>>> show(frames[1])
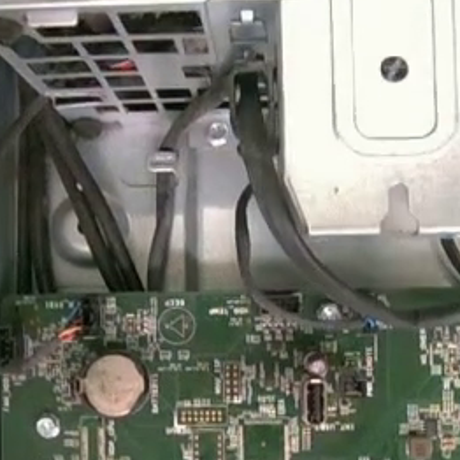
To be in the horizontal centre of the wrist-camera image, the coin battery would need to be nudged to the right.
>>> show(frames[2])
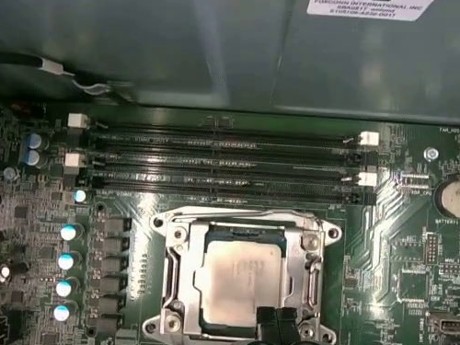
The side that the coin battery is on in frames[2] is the right.
